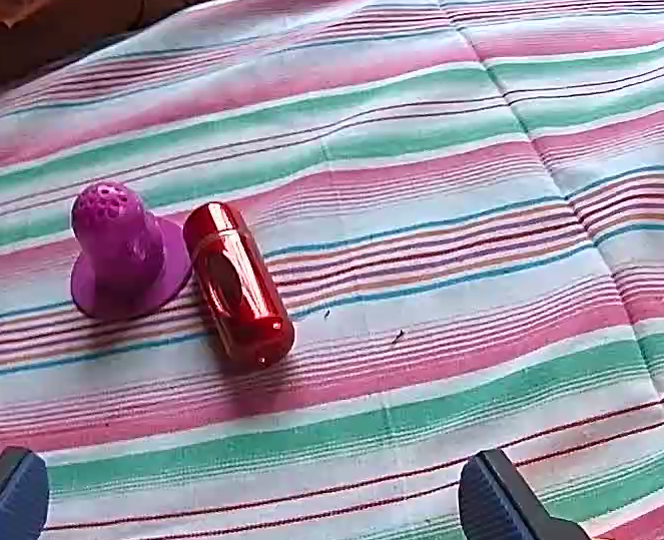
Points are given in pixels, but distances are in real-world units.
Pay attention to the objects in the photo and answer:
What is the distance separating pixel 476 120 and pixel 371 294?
119 mm

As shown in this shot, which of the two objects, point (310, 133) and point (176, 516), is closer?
point (176, 516)

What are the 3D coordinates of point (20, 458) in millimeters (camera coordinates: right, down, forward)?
(-57, 35, 100)

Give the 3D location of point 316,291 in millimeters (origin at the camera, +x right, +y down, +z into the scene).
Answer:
(-6, 8, 240)

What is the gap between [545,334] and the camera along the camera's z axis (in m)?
0.21

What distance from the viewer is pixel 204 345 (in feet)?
0.75

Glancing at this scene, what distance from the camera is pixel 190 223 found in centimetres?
24.2

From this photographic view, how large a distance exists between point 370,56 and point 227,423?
22.7 centimetres

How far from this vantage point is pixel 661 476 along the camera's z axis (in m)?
0.17

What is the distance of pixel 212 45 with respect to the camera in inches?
14.29

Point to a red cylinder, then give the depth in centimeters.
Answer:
[238,299], 21.3 centimeters

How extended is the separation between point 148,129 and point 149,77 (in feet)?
0.17

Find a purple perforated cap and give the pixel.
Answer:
(118, 256)

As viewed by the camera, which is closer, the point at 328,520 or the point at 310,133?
the point at 328,520

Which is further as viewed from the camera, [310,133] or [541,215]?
[310,133]

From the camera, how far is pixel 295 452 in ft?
0.65

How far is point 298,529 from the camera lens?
0.18m

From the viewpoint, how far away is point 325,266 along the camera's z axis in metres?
0.25

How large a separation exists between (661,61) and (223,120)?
25.9cm
